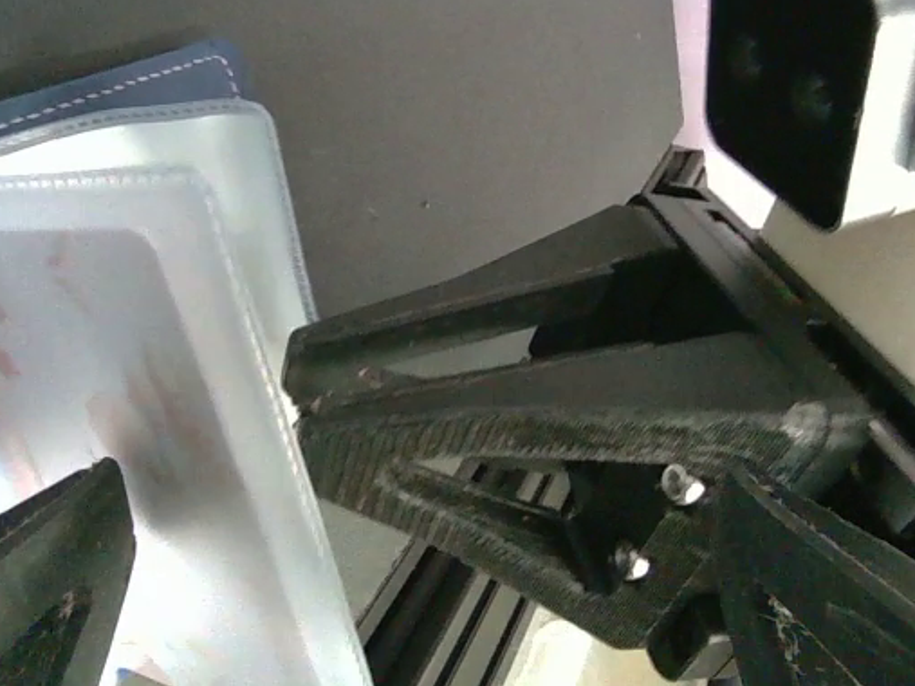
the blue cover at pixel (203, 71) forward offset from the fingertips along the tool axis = 7.9 cm
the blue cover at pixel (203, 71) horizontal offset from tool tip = 4.7 cm to the left
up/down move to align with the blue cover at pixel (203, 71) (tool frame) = 4.4 cm up
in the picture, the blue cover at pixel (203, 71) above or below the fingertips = above
